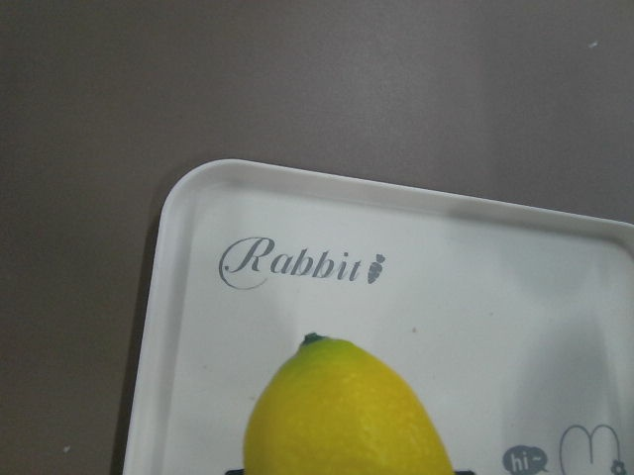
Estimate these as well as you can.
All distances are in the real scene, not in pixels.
distance the spot at (x=381, y=283) and the spot at (x=582, y=323) 5.2 inches
distance the spot at (x=500, y=181) and the spot at (x=232, y=302) 7.1 inches
distance the spot at (x=356, y=455) and the spot at (x=248, y=341) 4.4 inches
Need to know how much deeper the spot at (x=248, y=341) is than the spot at (x=333, y=377). 3.3 inches
What is the distance between the camera and the spot at (x=500, y=181)? 11.3 inches
Give me the range from the camera to the spot at (x=232, y=302). 9.0 inches
For the spot at (x=381, y=283) and the spot at (x=356, y=455), which is farther from the camera? the spot at (x=381, y=283)
